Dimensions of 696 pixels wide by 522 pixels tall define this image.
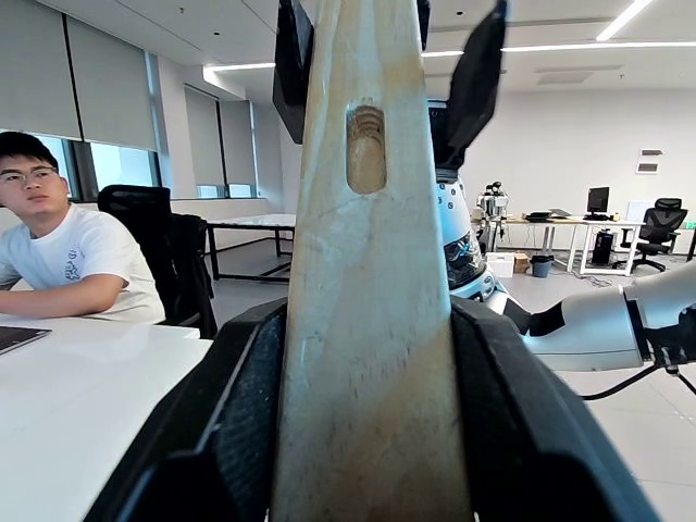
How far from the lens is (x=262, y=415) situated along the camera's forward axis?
0.210 ft

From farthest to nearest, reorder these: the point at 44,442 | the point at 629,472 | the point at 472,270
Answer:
1. the point at 44,442
2. the point at 472,270
3. the point at 629,472

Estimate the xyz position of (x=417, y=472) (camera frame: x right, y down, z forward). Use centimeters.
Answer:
(1.1, 3.6, 6.3)

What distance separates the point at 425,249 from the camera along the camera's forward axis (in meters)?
0.08

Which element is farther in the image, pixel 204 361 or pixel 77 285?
pixel 77 285

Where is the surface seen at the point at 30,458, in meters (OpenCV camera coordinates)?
(-0.452, 0.241, 0.444)

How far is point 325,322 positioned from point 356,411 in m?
0.02

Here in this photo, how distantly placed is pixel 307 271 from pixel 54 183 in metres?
1.35

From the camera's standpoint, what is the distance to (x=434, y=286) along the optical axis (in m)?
0.08

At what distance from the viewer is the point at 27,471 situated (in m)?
0.42

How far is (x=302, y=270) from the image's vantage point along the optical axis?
0.263ft

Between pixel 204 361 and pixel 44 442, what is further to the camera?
pixel 44 442

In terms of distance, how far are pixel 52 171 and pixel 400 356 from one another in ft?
4.56

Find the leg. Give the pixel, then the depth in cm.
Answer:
(370, 272), 7.9 cm

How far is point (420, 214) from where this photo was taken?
0.08 m

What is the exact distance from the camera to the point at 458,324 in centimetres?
7.3

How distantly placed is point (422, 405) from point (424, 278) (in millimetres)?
28

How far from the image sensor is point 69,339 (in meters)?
0.80
